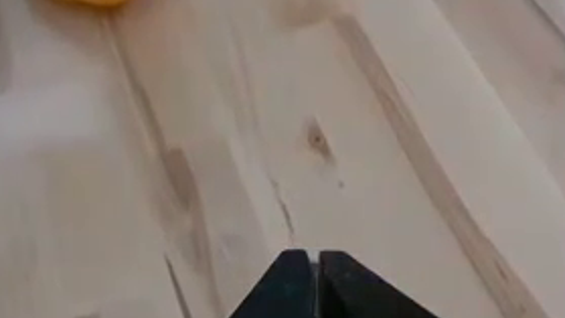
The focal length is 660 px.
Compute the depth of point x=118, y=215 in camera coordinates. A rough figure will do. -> Point x=118, y=215 sits about 29 cm away.
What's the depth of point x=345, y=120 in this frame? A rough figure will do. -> Its depth is about 32 cm.
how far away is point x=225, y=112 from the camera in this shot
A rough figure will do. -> 32 cm from the camera.
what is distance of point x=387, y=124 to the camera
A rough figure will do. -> About 32 cm from the camera.
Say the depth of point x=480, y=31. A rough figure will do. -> I'd say 35 cm.
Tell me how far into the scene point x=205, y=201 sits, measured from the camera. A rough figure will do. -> 30 cm from the camera.
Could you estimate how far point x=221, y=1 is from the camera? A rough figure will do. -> Around 36 cm.
